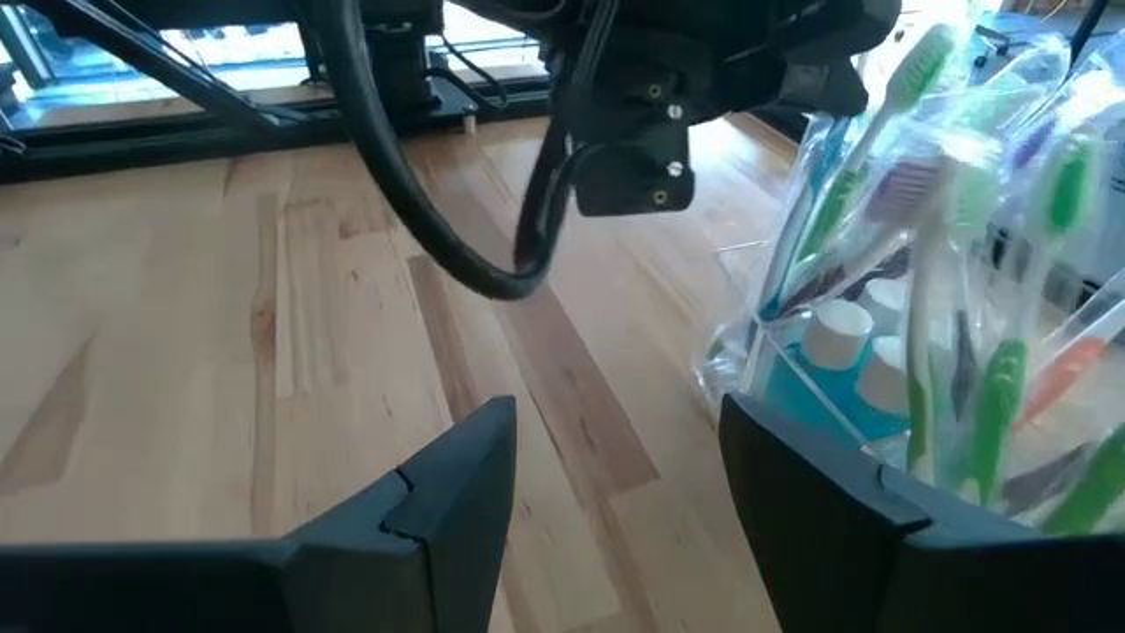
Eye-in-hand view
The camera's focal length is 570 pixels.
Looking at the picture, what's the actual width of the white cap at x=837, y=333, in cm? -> 2.1
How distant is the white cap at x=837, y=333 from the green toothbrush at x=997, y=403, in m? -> 0.057
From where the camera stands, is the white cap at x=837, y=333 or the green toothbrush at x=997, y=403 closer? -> green toothbrush
